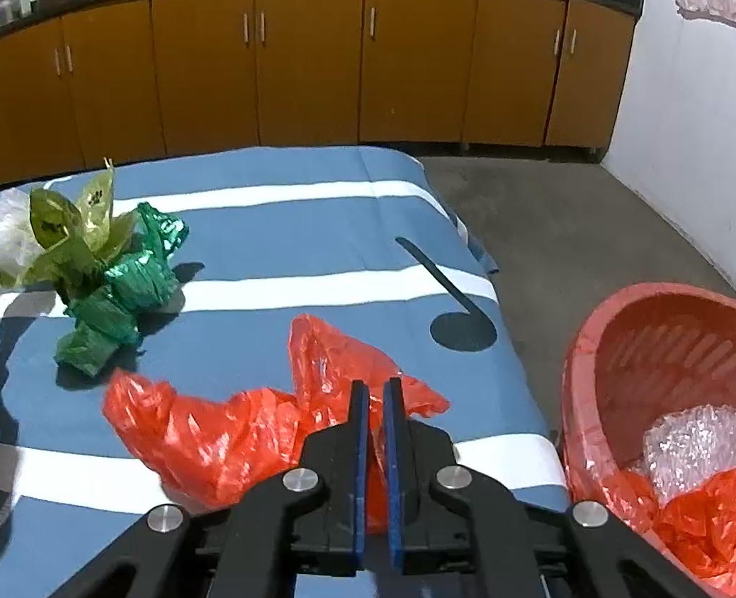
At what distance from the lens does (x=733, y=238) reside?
110.7 cm

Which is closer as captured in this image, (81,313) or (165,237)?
(81,313)

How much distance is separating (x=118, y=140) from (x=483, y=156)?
1.526 m

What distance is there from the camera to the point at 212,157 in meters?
0.439

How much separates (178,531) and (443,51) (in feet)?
5.544

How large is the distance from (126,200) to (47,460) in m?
0.274

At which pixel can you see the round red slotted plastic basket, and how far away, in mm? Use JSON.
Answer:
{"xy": [732, 334], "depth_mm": 283}

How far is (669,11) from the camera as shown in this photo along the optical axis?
3.696ft

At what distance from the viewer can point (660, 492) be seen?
258mm

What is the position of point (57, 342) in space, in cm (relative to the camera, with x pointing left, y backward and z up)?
(19.7, -22.6, -2.9)

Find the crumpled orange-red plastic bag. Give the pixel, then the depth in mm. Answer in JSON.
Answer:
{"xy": [222, 426], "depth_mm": 130}

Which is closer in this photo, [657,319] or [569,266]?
[657,319]

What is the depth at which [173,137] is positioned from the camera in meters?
1.492

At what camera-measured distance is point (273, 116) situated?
4.961ft

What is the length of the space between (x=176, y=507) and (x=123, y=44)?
1714mm

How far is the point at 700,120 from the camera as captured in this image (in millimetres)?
1156

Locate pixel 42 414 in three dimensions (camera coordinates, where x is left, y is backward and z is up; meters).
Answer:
(0.178, -0.185, -0.065)

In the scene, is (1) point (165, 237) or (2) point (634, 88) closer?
(1) point (165, 237)

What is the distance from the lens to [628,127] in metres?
1.579
